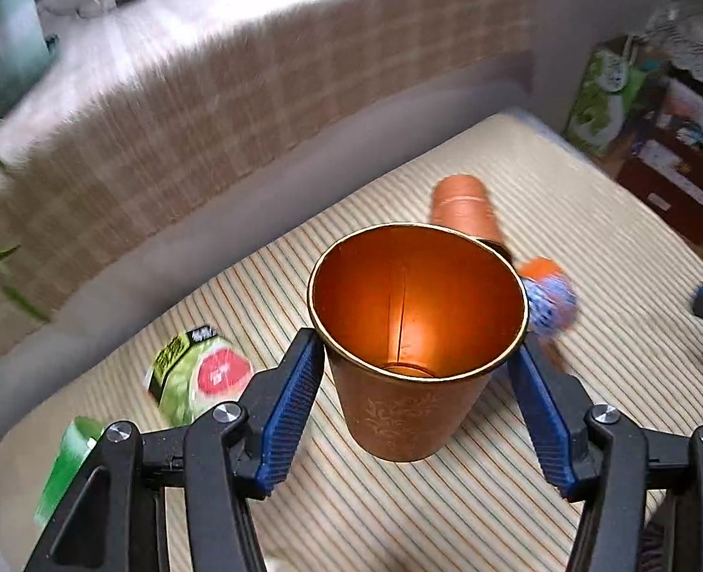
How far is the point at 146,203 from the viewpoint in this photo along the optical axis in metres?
0.27

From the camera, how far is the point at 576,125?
2.235 feet

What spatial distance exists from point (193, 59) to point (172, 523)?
0.35 metres

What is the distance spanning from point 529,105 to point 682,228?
0.42 meters

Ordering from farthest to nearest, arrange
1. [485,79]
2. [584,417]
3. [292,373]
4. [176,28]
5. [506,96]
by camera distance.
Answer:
[506,96], [485,79], [176,28], [292,373], [584,417]

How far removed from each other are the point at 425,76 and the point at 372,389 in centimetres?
35.6

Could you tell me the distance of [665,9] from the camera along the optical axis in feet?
1.78

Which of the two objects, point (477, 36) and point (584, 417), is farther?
point (477, 36)

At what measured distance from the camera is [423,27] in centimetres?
29.8

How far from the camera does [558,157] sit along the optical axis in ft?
1.25

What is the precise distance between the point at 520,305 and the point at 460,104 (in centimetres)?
40.4

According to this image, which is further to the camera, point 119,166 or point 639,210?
point 639,210

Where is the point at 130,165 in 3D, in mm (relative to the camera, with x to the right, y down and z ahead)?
(-165, -80, 238)

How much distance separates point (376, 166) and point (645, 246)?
316mm

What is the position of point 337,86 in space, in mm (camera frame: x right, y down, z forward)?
(-17, -171, 304)

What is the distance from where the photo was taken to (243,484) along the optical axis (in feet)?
0.23

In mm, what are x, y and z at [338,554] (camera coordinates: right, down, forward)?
(-18, 198, 235)

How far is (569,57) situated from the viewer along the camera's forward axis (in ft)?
1.65

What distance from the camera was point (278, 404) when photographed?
3.50 inches

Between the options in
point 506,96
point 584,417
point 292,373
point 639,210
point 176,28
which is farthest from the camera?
point 506,96

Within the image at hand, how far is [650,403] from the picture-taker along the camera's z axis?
25.0 cm

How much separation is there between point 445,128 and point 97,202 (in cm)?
40.2

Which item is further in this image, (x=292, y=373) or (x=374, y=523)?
(x=374, y=523)
